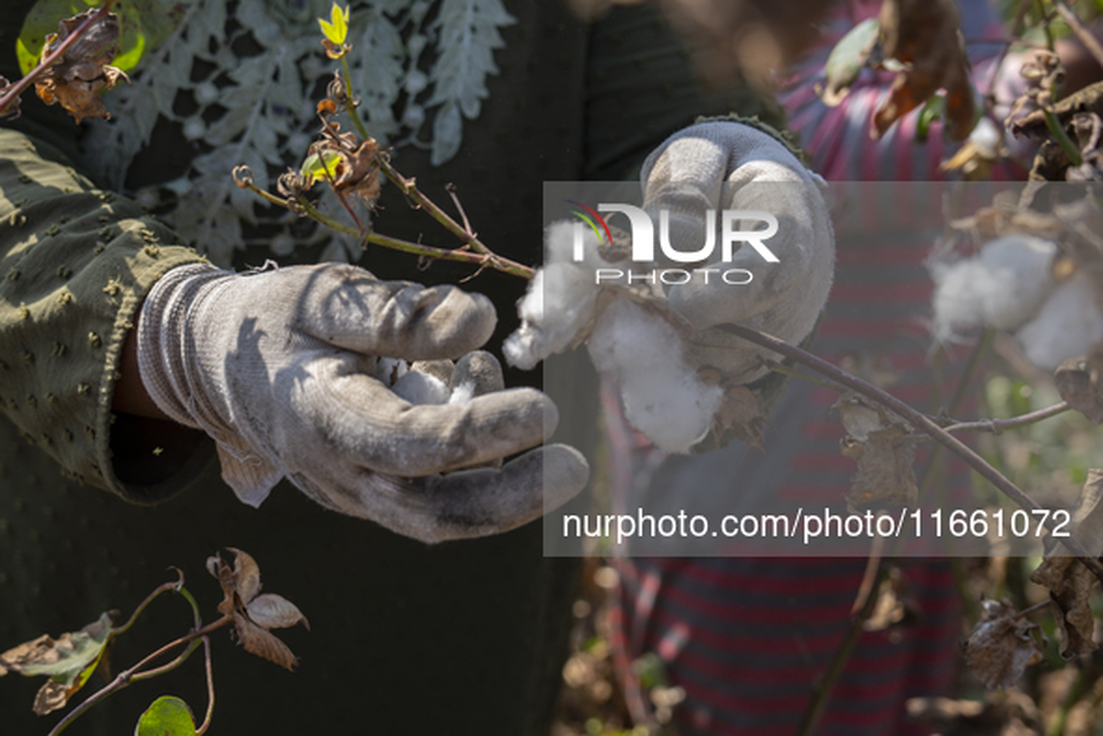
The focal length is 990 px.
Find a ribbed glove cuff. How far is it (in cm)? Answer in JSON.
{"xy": [172, 340], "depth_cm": 43.4}
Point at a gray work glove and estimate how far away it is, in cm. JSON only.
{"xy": [344, 395], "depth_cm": 37.9}
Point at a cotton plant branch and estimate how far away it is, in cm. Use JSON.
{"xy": [381, 238], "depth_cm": 43.3}
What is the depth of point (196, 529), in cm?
61.9
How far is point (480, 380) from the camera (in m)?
0.43
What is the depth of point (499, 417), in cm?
36.6
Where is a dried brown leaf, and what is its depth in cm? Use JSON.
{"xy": [254, 608], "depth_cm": 43.6}
